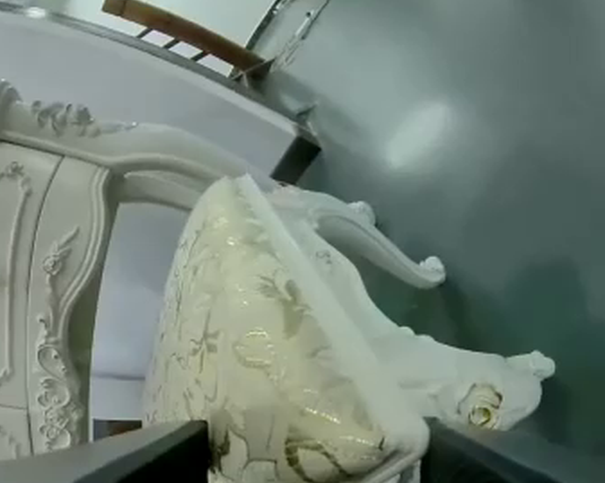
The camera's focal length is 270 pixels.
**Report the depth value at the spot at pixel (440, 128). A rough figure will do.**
0.51 meters.

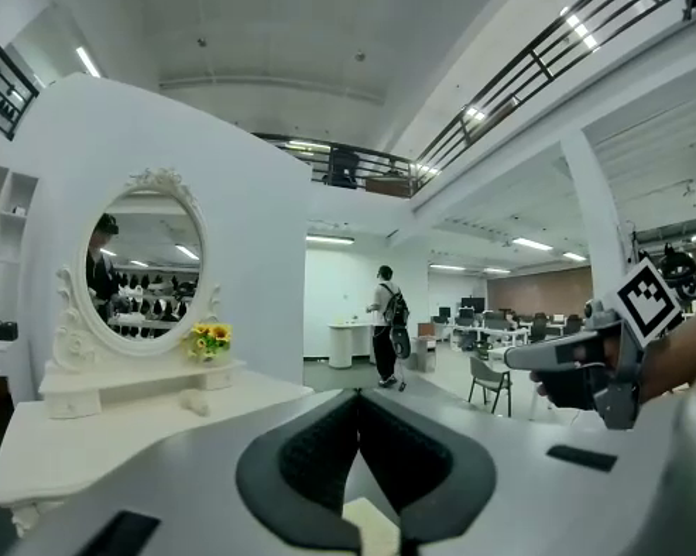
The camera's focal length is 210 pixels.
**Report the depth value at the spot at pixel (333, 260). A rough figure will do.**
4.16 meters.

